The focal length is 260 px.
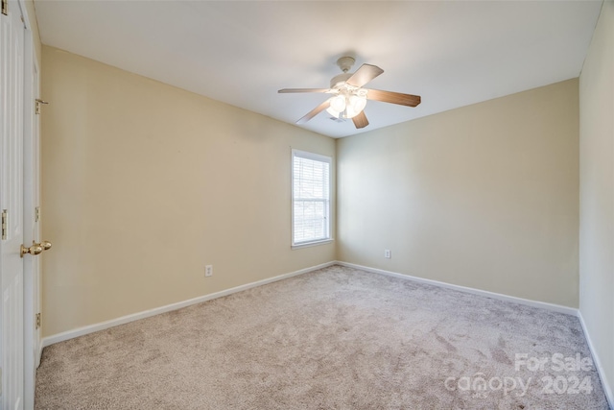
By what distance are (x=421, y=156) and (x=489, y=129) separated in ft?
2.80

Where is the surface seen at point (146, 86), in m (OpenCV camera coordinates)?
(-1.62, -1.19, 2.63)

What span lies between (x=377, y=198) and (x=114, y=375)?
372 centimetres

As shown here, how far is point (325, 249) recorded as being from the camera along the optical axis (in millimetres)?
4672

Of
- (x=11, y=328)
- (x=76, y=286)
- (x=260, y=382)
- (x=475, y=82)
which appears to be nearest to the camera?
(x=11, y=328)

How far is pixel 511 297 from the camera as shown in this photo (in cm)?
302

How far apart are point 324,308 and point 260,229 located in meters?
1.42

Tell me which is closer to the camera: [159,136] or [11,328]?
[11,328]

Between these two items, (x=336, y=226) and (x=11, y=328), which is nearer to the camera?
(x=11, y=328)

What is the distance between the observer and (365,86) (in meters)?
2.82

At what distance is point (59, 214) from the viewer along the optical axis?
2.18 meters

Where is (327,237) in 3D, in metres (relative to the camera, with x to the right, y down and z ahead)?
(0.37, 0.59, 4.75)

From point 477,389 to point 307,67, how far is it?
9.05ft

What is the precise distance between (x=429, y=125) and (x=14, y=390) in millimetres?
4359

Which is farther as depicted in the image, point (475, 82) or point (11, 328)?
point (475, 82)

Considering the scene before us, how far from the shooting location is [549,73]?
253cm

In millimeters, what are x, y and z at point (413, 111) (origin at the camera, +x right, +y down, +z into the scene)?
(1432, -1257, 3533)

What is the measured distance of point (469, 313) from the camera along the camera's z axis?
2732 mm

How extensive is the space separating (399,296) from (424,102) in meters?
2.41

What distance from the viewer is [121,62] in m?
2.37

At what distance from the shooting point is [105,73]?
239cm

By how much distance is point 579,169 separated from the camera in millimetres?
2592

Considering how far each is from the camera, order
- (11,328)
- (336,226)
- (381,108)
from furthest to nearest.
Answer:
(336,226)
(381,108)
(11,328)
